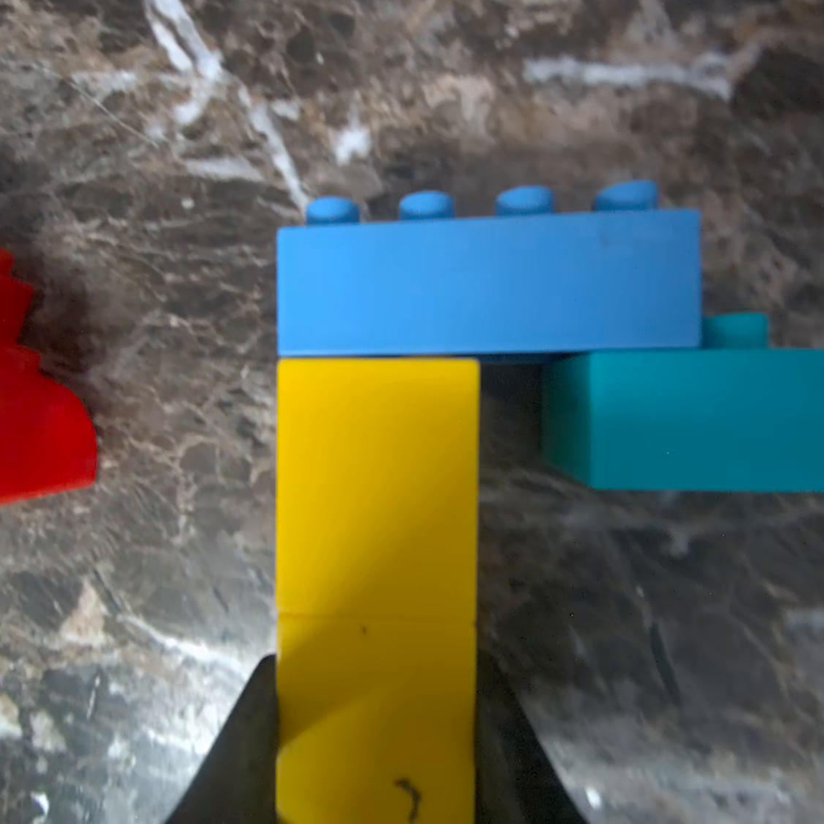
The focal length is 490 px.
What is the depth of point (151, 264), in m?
0.122
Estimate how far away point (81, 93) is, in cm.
12.5
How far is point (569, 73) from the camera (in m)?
0.108
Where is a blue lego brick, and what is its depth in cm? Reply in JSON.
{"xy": [723, 418], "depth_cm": 7.1}
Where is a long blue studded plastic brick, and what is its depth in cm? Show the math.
Location: (533, 278)
Endpoints: (277, 280), (700, 263)
Size in the image = sqrt((700 - 277)**2 + (280 - 263)**2) = 423 px
Physical size ~ 6.4 cm
Depth = focal length * physical size / size in the image = 490 * 6.4 / 423 = 7.4 cm
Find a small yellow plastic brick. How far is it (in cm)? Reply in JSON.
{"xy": [377, 685], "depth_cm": 7.9}
